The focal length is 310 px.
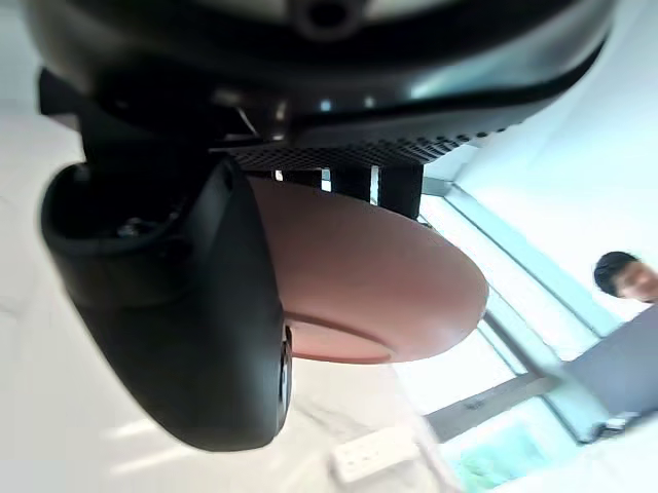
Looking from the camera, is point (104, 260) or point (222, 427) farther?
point (222, 427)

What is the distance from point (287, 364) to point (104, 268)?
0.253ft

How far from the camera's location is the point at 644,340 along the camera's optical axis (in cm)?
81.6

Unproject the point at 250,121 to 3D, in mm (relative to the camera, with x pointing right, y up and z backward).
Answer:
(-13, 21, -49)

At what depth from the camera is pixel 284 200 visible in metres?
0.08

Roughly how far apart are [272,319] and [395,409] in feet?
2.80

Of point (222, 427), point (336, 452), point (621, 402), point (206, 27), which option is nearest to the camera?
point (206, 27)

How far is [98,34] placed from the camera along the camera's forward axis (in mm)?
39

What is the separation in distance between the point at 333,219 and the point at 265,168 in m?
0.02

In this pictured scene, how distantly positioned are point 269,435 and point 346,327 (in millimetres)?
34

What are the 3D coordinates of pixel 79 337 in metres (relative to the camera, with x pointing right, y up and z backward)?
(-0.533, -0.179, -0.650)

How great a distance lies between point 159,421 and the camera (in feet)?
0.20

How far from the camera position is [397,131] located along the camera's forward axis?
5.6cm

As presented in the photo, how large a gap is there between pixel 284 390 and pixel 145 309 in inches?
2.11

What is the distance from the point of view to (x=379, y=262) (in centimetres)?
8.4

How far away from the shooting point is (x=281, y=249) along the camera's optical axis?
0.244 feet

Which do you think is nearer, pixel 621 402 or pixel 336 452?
pixel 336 452

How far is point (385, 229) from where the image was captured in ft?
0.27

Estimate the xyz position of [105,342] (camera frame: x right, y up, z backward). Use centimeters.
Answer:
(-3.6, -1.4, -4.8)

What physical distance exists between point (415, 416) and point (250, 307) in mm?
892

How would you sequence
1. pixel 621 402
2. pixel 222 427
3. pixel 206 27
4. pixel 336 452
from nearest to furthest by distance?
pixel 206 27
pixel 222 427
pixel 336 452
pixel 621 402

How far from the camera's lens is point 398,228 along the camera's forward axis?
8.5 cm

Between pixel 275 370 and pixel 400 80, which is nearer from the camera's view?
pixel 400 80
